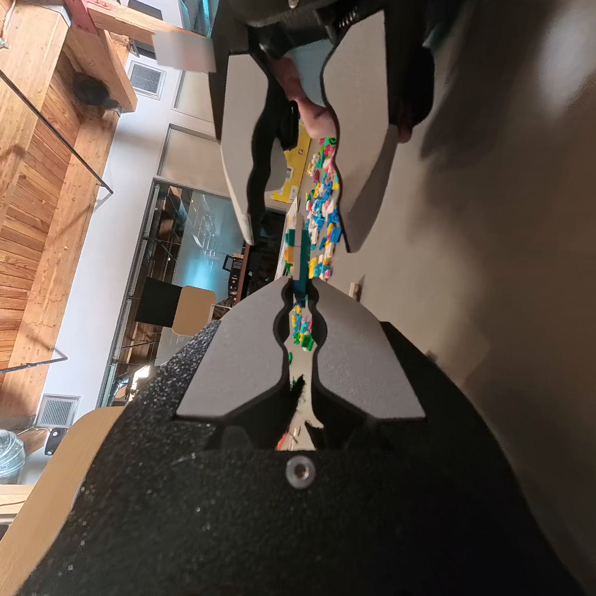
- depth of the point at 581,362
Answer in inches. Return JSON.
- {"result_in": 2.6}
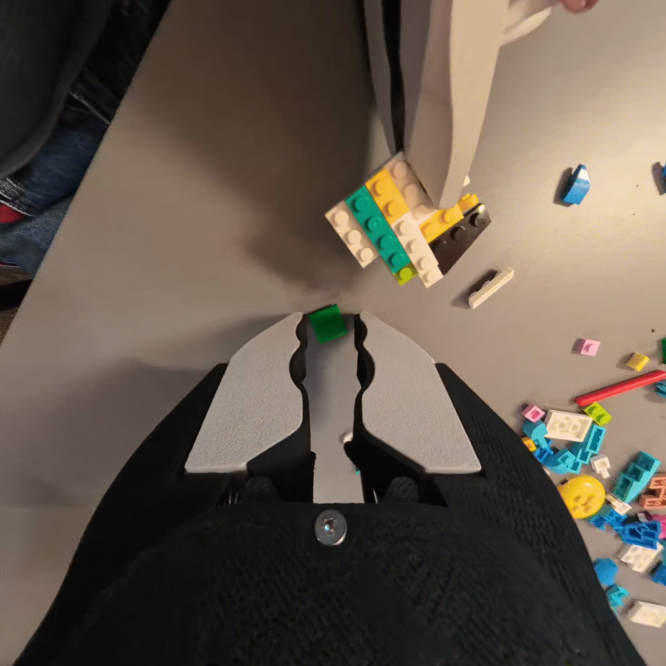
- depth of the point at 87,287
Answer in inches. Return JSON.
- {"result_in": 5.7}
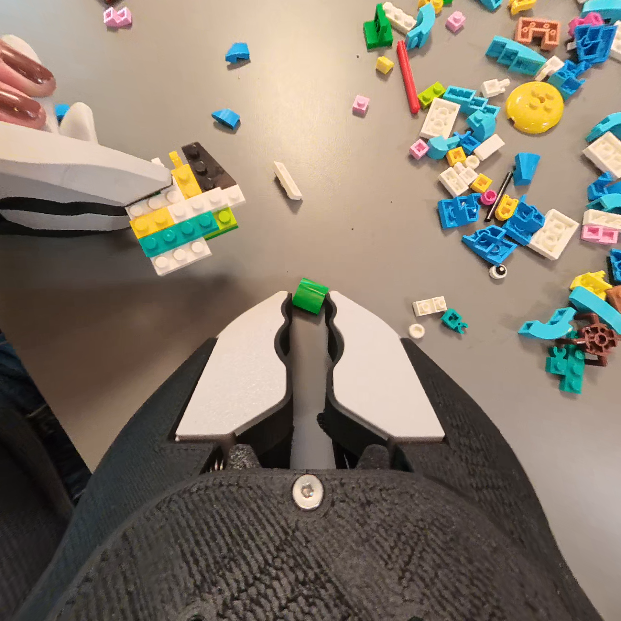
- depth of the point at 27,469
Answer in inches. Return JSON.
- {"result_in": 7.6}
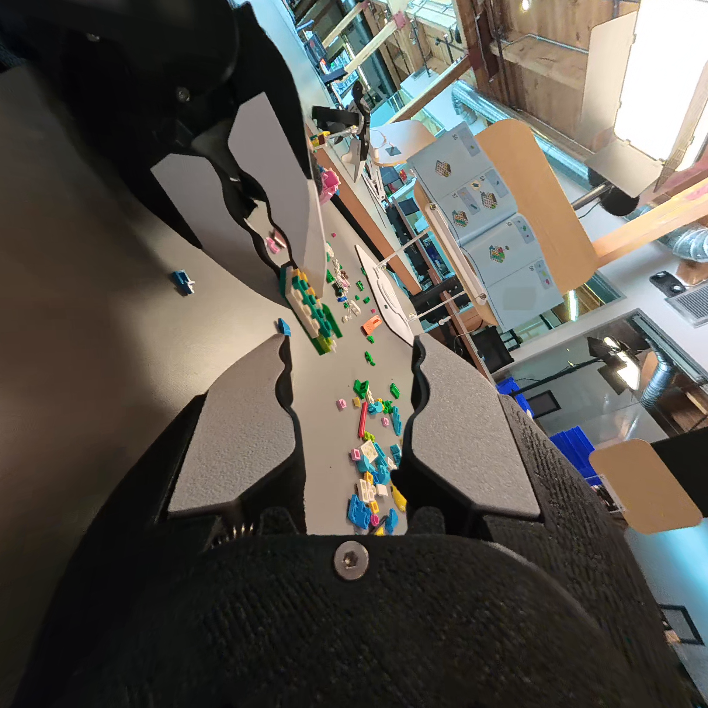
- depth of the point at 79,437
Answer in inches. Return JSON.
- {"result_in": 4.1}
